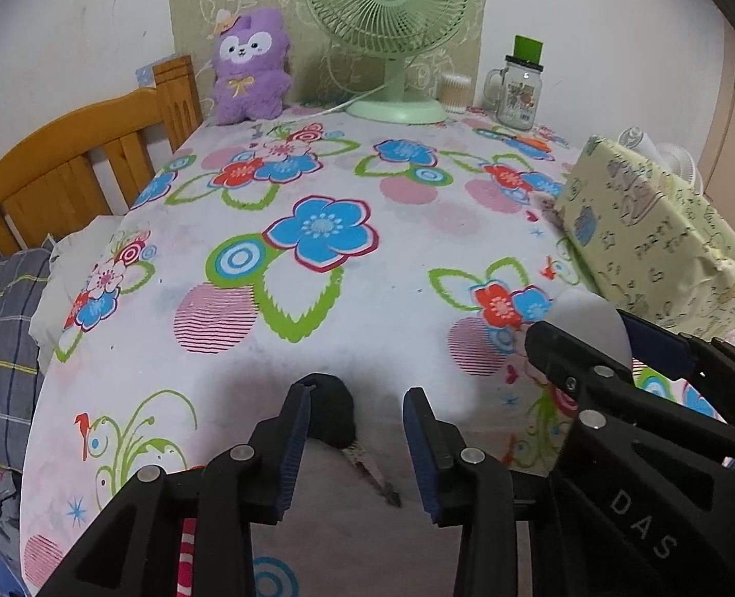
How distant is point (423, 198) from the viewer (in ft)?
0.889

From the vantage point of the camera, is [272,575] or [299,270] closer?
[272,575]

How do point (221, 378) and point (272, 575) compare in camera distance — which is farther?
point (221, 378)

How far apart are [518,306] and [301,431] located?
0.157 meters

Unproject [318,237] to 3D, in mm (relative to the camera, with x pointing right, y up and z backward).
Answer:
(-36, 45, -228)

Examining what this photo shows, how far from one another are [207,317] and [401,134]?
1.149ft

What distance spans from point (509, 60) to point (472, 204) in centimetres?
39.2

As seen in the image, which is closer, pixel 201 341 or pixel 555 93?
pixel 201 341

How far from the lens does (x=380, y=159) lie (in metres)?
0.326

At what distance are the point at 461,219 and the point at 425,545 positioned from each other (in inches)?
9.13

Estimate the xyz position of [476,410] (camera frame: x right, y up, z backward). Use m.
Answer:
(0.055, -0.055, -0.144)

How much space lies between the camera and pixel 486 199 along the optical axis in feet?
0.917

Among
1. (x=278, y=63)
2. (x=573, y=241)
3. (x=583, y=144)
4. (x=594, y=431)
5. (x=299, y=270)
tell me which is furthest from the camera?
(x=583, y=144)

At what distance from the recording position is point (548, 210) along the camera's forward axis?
0.914 feet

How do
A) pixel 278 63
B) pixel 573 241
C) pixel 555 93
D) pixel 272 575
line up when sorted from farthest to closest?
pixel 555 93 > pixel 278 63 > pixel 573 241 > pixel 272 575

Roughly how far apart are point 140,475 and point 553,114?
88.6 cm

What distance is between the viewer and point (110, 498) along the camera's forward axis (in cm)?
9.4

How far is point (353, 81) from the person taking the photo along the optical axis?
509mm

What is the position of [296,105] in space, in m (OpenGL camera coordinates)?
(-0.126, 0.358, -0.499)

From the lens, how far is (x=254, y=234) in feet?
0.753

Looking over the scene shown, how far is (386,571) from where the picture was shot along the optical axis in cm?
9.3

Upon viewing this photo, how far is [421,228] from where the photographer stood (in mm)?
240

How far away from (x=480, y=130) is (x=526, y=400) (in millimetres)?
451
